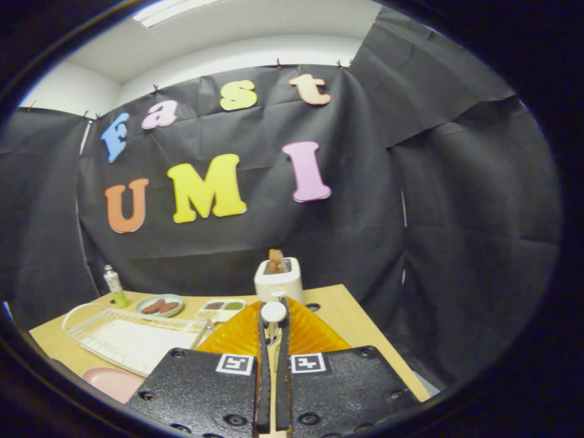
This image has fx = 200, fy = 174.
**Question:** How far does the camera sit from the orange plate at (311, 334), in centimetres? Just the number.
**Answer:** 8.8

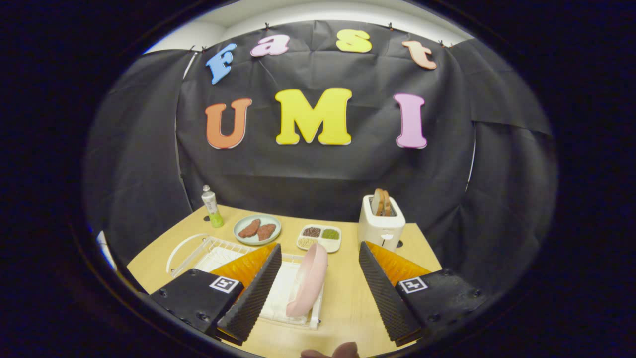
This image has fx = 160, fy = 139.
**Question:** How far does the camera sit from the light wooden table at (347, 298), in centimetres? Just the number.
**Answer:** 31.3

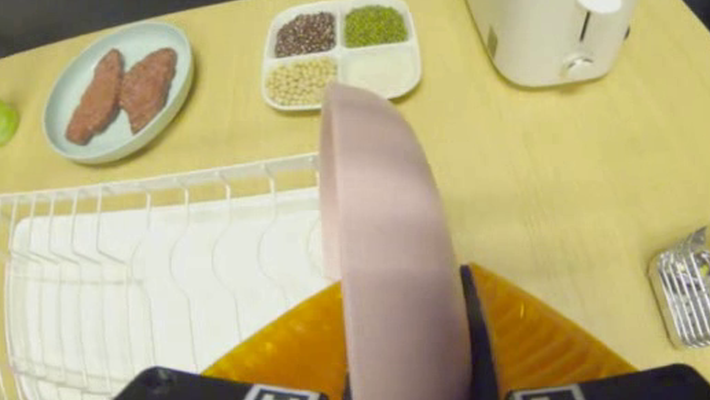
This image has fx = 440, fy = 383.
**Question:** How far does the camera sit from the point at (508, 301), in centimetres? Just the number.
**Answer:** 12.1

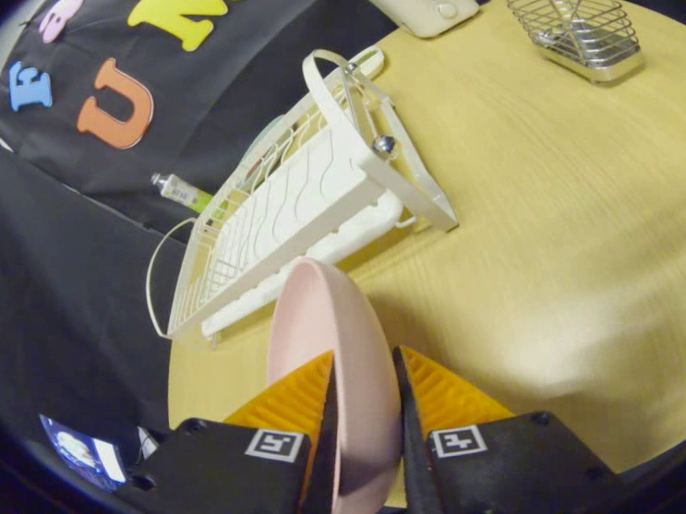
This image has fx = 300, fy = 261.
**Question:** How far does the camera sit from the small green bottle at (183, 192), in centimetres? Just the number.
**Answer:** 59.1

